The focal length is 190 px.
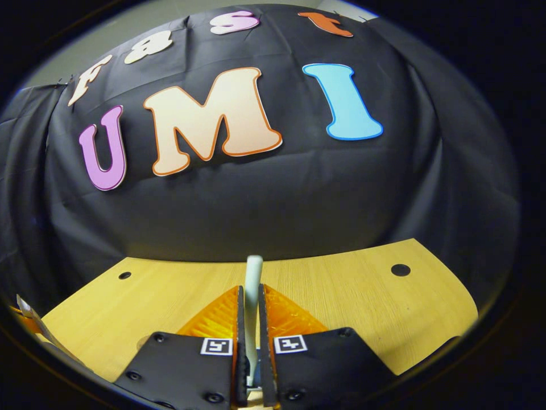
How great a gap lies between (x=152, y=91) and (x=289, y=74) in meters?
0.413

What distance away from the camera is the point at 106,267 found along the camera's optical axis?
46.2 centimetres

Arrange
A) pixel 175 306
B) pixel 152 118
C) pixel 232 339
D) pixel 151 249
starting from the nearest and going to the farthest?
pixel 232 339 < pixel 175 306 < pixel 152 118 < pixel 151 249

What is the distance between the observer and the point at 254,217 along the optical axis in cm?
49.4

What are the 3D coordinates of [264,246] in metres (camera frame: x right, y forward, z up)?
(-0.024, 0.522, -0.137)

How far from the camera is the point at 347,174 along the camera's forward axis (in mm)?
449

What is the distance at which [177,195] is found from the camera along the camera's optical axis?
0.477m

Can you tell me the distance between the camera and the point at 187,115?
1.318 feet

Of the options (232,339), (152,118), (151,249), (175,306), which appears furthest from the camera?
(151,249)

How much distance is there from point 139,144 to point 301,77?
52.5 centimetres

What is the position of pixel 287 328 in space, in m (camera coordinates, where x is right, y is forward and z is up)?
(0.011, 0.079, -0.077)

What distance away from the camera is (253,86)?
0.384 metres

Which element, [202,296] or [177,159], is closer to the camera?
[202,296]

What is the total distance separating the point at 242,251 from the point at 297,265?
170 millimetres

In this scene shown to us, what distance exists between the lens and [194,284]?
16.66 inches

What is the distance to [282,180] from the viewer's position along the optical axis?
0.460 m

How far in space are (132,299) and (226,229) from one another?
0.374m

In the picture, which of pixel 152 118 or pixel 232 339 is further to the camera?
pixel 152 118

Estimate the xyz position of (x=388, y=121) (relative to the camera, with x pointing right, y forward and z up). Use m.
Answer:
(0.345, 0.397, 0.274)

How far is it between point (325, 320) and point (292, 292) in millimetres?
119

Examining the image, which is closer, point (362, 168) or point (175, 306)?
point (175, 306)

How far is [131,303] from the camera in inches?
12.00

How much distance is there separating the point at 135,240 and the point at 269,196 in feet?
1.637
